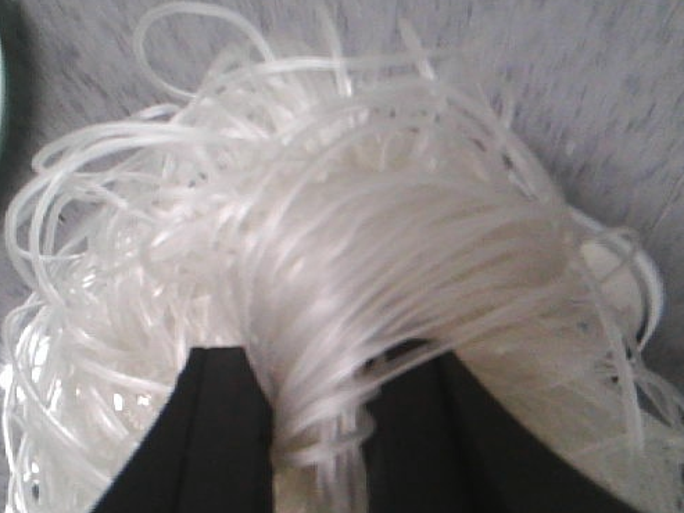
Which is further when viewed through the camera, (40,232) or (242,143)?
(40,232)

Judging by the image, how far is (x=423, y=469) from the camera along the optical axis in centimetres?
8.4

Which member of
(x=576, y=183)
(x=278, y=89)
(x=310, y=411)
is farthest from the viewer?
(x=576, y=183)

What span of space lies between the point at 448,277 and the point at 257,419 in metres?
0.044

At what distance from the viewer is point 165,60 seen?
276mm

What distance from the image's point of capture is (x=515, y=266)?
126mm

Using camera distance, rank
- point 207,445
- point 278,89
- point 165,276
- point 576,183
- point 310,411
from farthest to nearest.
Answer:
1. point 576,183
2. point 278,89
3. point 165,276
4. point 310,411
5. point 207,445

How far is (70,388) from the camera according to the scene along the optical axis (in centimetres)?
15.2

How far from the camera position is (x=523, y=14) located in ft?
0.901

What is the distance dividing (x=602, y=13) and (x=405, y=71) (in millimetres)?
81

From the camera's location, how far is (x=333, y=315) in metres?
0.109

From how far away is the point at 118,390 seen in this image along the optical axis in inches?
5.66

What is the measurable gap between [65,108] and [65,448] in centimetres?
16.7

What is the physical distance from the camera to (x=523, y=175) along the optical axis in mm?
252

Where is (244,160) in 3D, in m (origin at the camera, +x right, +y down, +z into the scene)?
(-0.020, -0.020, 0.142)

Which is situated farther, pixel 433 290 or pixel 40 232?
pixel 40 232

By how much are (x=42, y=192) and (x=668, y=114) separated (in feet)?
0.802

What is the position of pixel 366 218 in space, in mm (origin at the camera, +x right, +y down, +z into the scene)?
(4, -7, 117)

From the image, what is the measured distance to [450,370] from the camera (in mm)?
101

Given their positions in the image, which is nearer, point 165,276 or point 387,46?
point 165,276

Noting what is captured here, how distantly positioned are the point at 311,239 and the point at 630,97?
200 mm

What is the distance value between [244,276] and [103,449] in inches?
2.16

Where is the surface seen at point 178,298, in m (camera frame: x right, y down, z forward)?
(-0.032, 0.008, 0.134)
